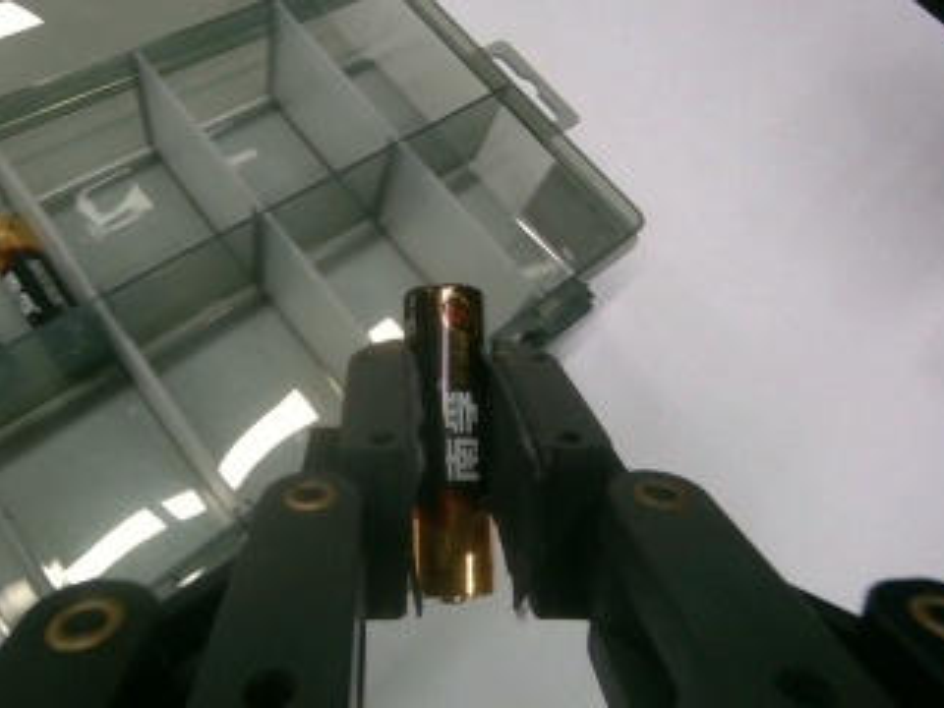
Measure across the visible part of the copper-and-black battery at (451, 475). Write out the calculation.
True size: about 4.9 cm
Opposite edges: (444, 287), (456, 600)
Size in the image = sqrt((456 - 444)^2 + (600 - 287)^2) = 313 px
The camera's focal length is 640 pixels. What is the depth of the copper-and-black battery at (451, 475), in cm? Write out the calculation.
Depth = focal length * true size / size in the image = 640 * 4.9 / 313 = 10.0 cm
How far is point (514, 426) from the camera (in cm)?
8.5
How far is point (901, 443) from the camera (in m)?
0.241
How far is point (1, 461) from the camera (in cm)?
16.9
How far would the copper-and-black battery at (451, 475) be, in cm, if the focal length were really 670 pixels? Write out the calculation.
Depth = focal length * true size / size in the image = 670 * 4.9 / 313 = 10.5 cm
